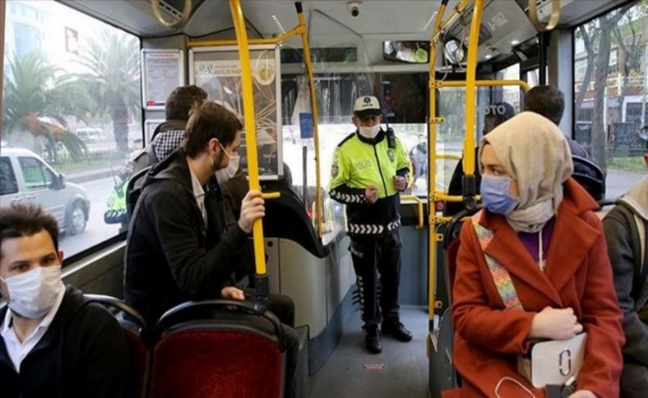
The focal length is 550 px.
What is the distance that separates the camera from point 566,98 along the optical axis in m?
3.56

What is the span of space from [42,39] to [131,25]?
0.68 meters

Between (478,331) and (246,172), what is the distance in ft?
7.00

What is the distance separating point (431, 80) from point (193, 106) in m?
1.31

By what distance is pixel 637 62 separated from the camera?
2863 mm

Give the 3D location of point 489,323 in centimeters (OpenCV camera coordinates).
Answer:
(47, 36, 159)

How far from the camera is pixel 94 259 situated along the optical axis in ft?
8.90

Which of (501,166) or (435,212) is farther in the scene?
(435,212)

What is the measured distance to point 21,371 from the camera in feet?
5.28

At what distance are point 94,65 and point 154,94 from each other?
47cm

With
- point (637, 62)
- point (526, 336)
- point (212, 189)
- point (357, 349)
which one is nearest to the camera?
point (526, 336)

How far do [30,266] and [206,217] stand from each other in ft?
2.51

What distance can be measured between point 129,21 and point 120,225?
3.78 ft

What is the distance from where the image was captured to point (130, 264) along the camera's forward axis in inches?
82.2

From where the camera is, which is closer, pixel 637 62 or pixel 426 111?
pixel 637 62

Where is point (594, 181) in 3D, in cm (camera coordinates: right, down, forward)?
(132, -8, 272)

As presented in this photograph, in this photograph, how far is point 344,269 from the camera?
4.41 meters

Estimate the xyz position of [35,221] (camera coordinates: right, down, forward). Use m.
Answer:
(-0.85, 0.07, 1.62)

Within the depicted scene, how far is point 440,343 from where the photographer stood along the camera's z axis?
2545mm

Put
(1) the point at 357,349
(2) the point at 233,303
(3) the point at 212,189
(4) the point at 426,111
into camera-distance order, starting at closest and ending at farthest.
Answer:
(2) the point at 233,303 < (3) the point at 212,189 < (1) the point at 357,349 < (4) the point at 426,111

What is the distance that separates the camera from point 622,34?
9.82 ft

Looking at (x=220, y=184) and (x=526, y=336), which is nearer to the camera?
(x=526, y=336)

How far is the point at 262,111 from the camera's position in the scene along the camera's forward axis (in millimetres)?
3297
